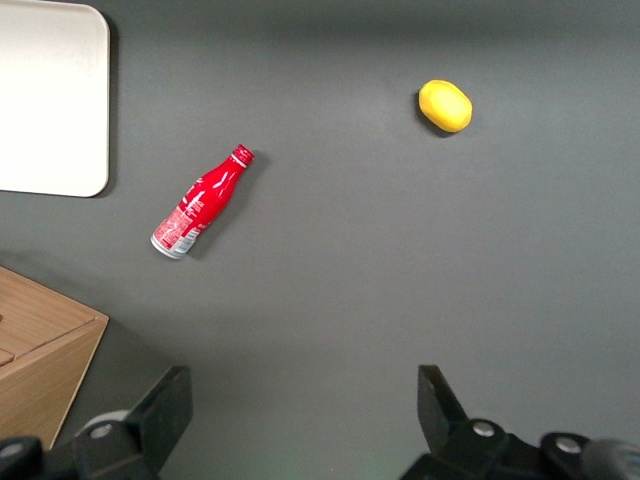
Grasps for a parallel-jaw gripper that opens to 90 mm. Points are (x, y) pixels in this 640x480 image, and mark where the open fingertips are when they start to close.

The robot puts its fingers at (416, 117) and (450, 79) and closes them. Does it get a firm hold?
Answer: Yes

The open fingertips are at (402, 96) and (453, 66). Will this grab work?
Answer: No

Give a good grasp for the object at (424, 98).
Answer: [[427, 129], [460, 85]]

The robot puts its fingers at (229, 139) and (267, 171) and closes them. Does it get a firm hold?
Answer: No

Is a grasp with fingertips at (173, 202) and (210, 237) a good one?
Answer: Yes

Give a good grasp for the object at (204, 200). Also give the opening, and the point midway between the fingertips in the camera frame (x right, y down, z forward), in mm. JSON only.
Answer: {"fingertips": [[188, 184], [226, 217]], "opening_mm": 71, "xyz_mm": [-167, -57, 552]}

